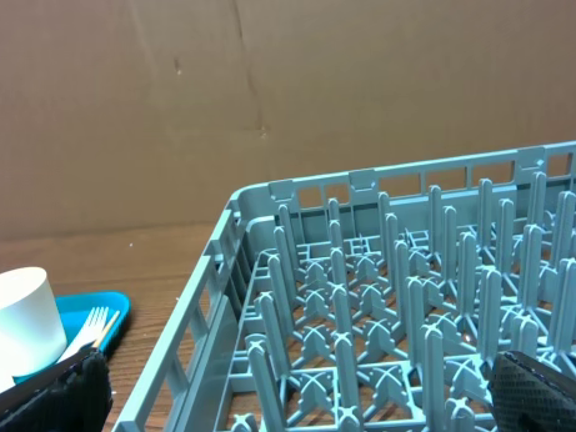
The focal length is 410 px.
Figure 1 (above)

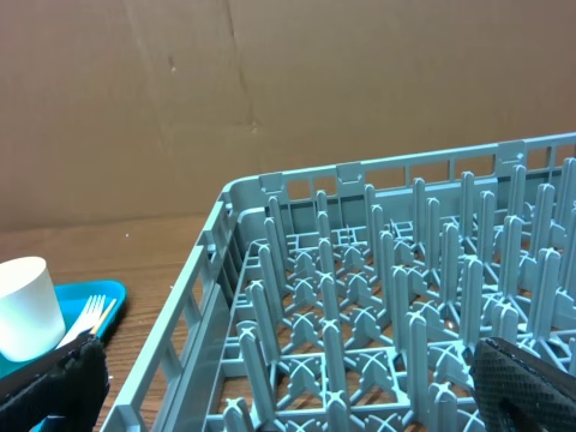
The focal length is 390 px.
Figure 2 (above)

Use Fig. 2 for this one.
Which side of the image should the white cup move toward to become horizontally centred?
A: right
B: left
A
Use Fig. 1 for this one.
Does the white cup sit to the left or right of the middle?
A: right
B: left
B
